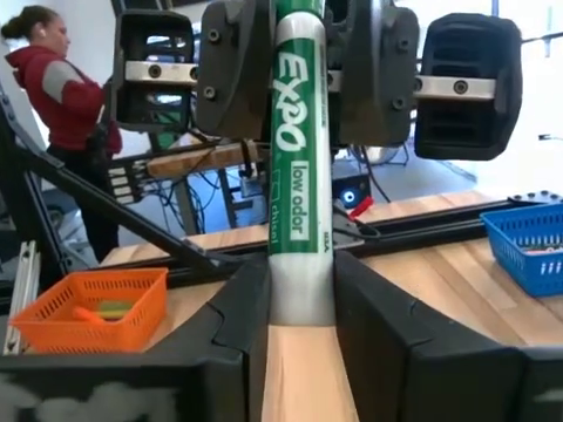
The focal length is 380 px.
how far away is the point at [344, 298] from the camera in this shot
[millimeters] The range from the camera to the point at [344, 298] is 91 millimeters.
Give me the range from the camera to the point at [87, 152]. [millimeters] The distance between the lens and the point at [87, 152] is 1637 millimeters.
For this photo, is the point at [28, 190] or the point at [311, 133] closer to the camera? Of the point at [28, 190] and the point at [311, 133], the camera is closer to the point at [311, 133].
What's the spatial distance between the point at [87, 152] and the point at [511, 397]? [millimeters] distance from the point at [87, 152] to the point at [511, 397] is roughly 1840 millimeters
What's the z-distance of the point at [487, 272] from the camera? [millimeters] The distance from the camera to the point at [487, 272] comes out to 458 millimeters.
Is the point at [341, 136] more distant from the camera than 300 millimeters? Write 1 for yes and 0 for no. 0
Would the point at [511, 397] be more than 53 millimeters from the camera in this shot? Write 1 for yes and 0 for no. 0
